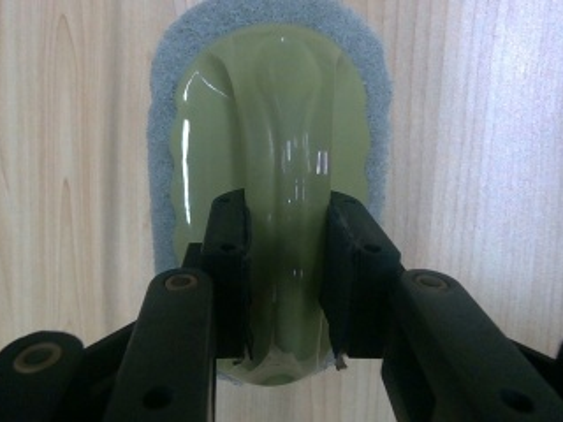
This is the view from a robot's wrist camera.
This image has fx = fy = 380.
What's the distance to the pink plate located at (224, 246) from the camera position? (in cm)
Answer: I can't tell, because I don't see any pink plate.
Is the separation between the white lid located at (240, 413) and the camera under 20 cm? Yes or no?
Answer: I don't see any white lid in this image.
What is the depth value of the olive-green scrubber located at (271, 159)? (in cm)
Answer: Approx. 9.4 cm
